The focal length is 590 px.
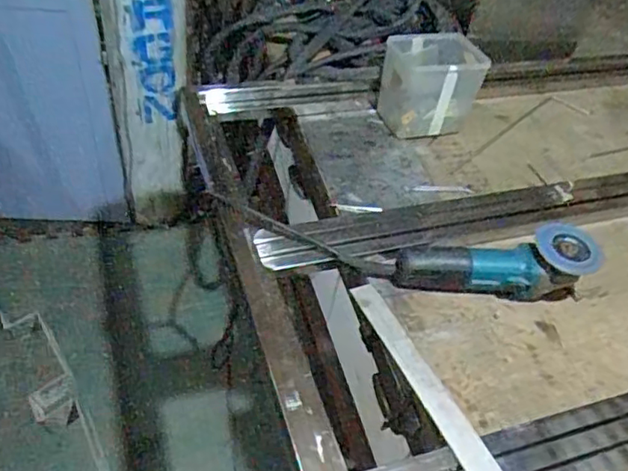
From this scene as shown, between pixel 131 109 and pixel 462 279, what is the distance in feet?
3.73

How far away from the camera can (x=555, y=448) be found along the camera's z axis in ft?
2.32

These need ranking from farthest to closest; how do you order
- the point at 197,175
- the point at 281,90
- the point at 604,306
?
the point at 197,175 > the point at 281,90 > the point at 604,306

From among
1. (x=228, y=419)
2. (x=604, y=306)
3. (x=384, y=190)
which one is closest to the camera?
(x=604, y=306)

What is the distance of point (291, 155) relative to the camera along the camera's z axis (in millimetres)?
1289

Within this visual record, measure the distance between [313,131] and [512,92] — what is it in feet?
1.43

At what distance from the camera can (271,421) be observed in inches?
58.64

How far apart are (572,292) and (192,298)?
1126 millimetres

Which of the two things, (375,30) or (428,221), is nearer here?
(428,221)

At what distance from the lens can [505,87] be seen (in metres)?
1.25

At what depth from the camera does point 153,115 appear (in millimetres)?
1629

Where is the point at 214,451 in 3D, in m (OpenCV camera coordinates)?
(-0.254, 0.552, 1.507)

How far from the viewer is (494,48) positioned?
1272 millimetres

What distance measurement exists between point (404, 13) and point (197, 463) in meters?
1.19

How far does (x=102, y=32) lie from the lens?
1.57 m

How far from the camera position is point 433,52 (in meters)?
1.07

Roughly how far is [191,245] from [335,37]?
0.87m

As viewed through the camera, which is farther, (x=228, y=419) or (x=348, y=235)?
(x=228, y=419)

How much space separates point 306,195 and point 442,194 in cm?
32.4

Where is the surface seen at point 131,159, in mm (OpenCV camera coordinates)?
(-550, -228, 1779)

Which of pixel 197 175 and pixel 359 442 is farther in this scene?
pixel 197 175

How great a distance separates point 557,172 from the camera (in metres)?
1.10

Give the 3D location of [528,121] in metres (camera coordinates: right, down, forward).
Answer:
(0.436, -0.232, 1.202)
